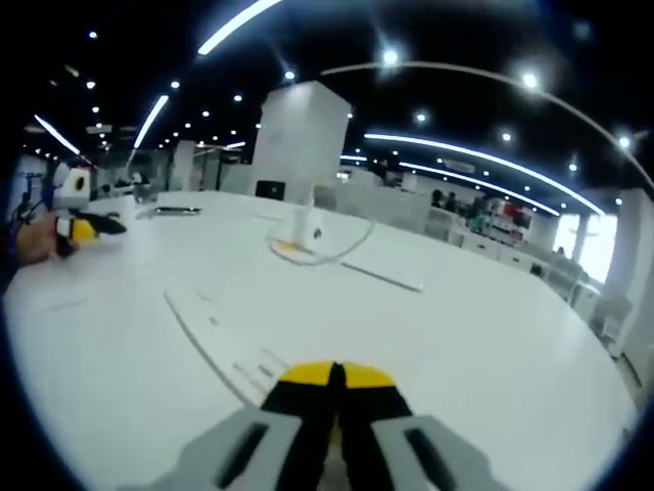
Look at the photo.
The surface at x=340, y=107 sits 274.3 cm from the camera.
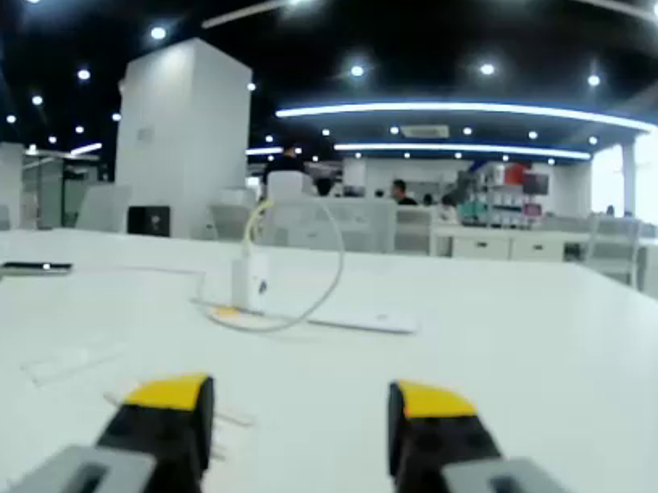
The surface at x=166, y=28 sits 245.1 cm from the camera.
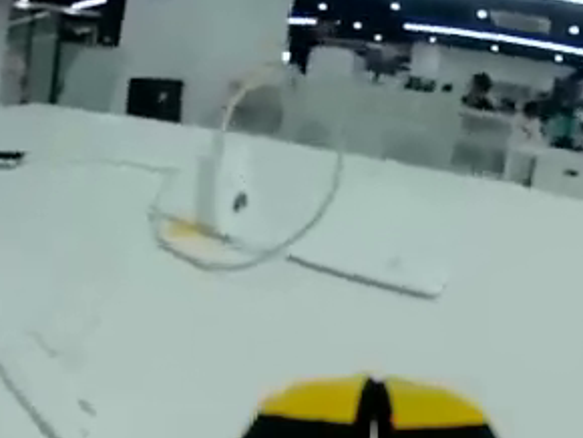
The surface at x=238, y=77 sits 297.1 cm from the camera.
